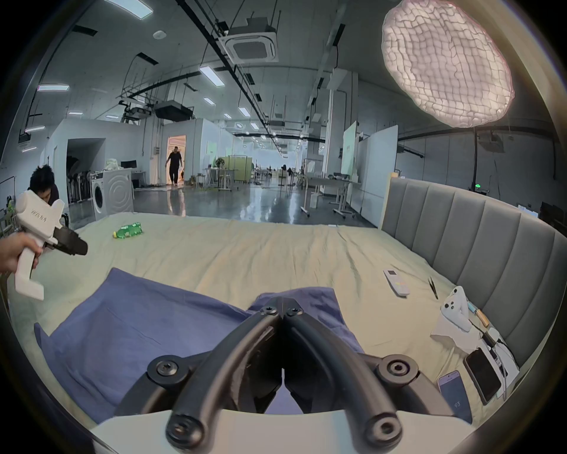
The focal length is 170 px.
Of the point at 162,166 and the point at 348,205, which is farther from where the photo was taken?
the point at 162,166

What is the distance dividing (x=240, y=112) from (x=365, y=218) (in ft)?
22.172

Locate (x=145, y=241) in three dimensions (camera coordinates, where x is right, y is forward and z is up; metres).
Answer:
(-0.595, 0.563, -0.062)

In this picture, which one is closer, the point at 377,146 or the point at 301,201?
the point at 377,146

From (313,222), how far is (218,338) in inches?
103.55

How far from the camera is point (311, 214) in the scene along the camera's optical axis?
327.2 cm

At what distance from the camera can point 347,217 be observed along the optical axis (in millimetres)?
3240

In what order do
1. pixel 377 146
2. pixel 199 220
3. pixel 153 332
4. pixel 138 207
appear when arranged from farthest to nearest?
1. pixel 138 207
2. pixel 377 146
3. pixel 199 220
4. pixel 153 332

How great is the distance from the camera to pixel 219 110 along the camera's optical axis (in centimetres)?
589.1

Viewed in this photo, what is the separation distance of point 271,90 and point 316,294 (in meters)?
7.837

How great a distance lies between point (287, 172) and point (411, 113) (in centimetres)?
634.9

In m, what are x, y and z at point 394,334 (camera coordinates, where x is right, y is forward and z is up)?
(0.245, 0.267, -0.237)

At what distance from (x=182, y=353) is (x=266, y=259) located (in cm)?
39.3

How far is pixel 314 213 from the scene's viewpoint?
3345 millimetres

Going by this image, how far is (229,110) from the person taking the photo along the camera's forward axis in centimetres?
599.2

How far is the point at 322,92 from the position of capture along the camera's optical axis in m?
5.031

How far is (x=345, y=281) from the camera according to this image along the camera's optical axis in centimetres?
46.6

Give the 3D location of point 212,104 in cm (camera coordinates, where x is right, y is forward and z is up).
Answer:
(-311.5, 561.1, 533.2)

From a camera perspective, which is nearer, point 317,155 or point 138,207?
point 138,207

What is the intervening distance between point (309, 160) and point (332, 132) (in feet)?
5.437

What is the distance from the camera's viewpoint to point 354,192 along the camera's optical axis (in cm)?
384.1

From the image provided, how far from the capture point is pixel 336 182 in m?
3.094

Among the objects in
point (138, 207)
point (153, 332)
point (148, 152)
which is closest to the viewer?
point (153, 332)
